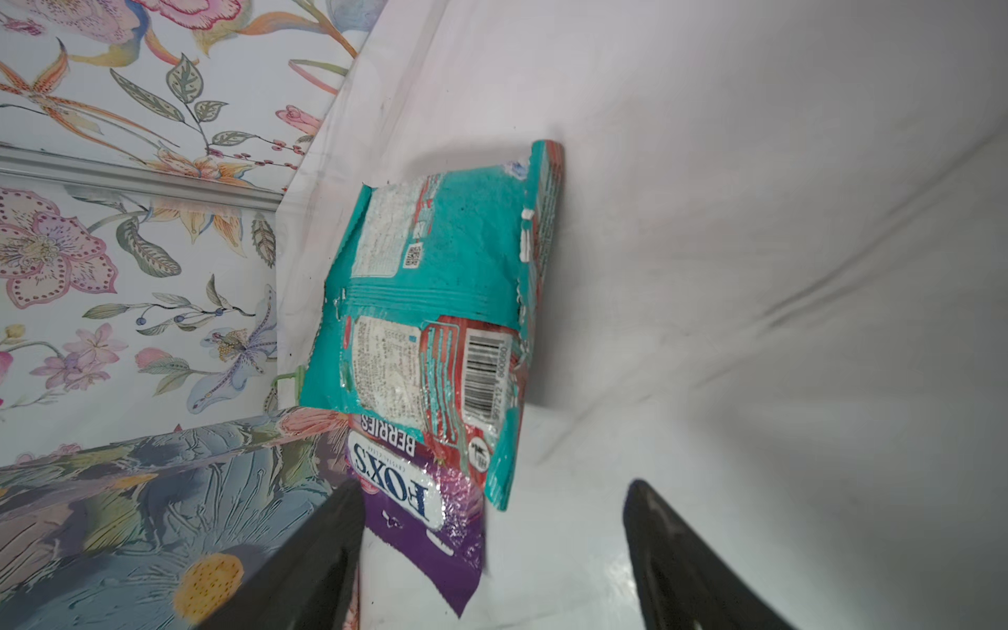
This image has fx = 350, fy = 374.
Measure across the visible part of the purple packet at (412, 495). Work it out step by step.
Actual span ≈ 11.6 cm
Edges: (349, 434), (482, 564)
Span in the image = sqrt((482 - 349)^2 + (564 - 434)^2) = 186 px
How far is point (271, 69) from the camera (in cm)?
41.8
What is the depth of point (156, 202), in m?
0.620
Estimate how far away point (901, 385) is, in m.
0.078
